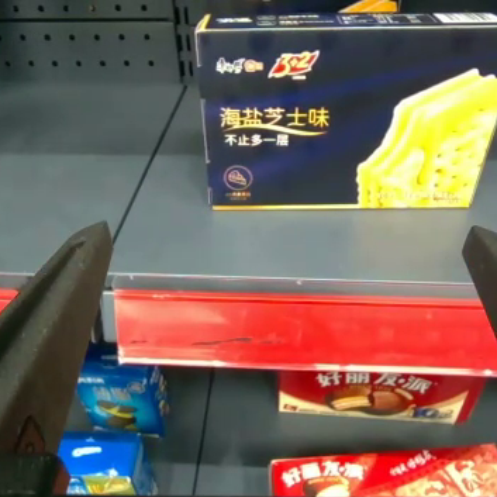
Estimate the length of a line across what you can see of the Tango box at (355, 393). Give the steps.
Physical size ~ 25.5 cm
Opposite edges: (279, 389), (475, 401)
Apparent size = sqrt((475 - 279)**2 + (401 - 389)**2) = 196 px
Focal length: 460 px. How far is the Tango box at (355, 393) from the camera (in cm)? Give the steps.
Depth = focal length * physical size / apparent size = 460 * 25.5 / 196 = 59.8 cm
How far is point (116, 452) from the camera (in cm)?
47.2
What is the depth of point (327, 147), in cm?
27.5
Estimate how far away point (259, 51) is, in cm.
24.7
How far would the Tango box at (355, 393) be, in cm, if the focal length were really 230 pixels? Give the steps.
Depth = focal length * physical size / apparent size = 230 * 25.5 / 196 = 29.9 cm
